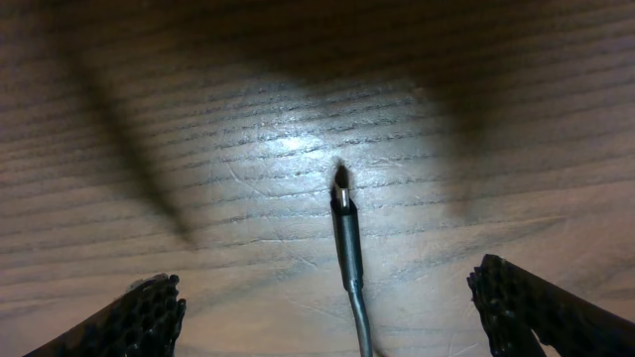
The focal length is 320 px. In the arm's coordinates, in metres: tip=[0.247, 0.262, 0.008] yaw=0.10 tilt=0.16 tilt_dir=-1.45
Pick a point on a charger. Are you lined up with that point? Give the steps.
Charger: at (345, 238)
Where the gripper would land: (314, 247)
Offset right in the picture ~ 0.011 m
Offset up in the picture ~ 0.006 m
Picture right, in the arm's axes = (cos(yaw), sin(yaw)) = (cos(0.10), sin(0.10)) = (0.995, 0.100)
Picture up, in the arm's axes = (-sin(yaw), cos(yaw)) = (-0.100, 0.995)
Move = offset right * picture right + offset up * picture up = 0.011 * (0.995, 0.100) + 0.006 * (-0.100, 0.995) = (0.010, 0.007) m
Goal = tip + move = (0.247, 0.262) + (0.010, 0.007) = (0.257, 0.269) m
Distance to move = sqrt(0.010**2 + 0.007**2) = 0.012 m
Lined up (within 0.02 m)? 0.012 < 0.02, so yes
